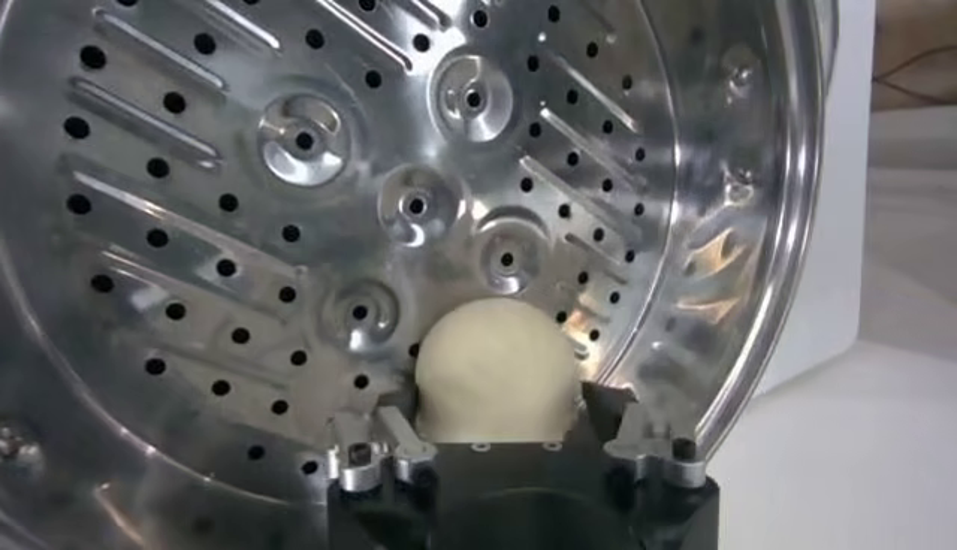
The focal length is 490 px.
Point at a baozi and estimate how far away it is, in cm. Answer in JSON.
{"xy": [494, 371], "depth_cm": 22.4}
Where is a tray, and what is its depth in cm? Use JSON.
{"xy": [299, 224], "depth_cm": 19.5}
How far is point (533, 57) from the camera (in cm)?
21.9
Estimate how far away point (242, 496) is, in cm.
23.0
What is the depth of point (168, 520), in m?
0.207
